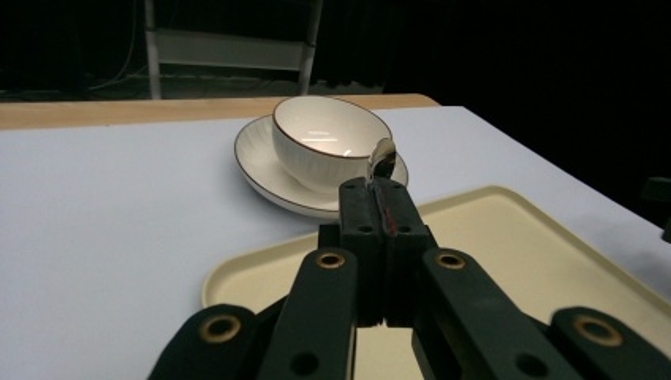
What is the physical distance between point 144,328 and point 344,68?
233.8 cm

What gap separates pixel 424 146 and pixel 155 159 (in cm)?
34.7

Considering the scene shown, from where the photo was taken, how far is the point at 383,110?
0.569 metres

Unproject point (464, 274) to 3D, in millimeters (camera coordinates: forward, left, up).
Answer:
(67, -25, -16)

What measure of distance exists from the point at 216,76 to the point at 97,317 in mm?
2053

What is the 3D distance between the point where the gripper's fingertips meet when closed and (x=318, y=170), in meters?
0.183

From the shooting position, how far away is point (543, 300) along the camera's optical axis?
1.000 feet

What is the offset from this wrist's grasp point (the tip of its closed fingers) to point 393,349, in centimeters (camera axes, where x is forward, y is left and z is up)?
(12.2, -3.0, -10.2)

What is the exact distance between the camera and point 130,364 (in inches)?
7.61

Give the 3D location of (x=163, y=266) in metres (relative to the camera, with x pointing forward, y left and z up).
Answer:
(0.248, 0.125, -0.055)

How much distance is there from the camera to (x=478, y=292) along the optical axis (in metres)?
0.062

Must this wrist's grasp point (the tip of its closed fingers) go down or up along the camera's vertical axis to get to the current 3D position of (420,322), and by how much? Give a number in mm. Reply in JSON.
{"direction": "down", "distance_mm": 22}

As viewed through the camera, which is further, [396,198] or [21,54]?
[21,54]

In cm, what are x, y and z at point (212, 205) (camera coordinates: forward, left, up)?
(30.8, 11.0, -1.3)

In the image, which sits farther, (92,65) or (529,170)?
(92,65)

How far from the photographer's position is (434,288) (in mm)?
66

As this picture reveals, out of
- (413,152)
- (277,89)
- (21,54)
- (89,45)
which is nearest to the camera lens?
(413,152)

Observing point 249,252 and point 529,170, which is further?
point 529,170

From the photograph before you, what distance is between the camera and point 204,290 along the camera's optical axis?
0.225 m

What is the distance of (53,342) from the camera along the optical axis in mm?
193

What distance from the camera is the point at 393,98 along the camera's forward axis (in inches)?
26.87

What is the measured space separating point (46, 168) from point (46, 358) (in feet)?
0.591

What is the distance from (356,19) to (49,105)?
207.6cm

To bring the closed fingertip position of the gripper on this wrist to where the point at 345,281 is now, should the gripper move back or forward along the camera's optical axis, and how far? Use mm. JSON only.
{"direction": "back", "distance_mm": 48}

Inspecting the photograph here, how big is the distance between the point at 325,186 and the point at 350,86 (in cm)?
228.5

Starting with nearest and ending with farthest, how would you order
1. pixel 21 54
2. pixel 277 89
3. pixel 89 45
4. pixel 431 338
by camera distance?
pixel 431 338, pixel 21 54, pixel 89 45, pixel 277 89

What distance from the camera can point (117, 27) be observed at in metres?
1.479
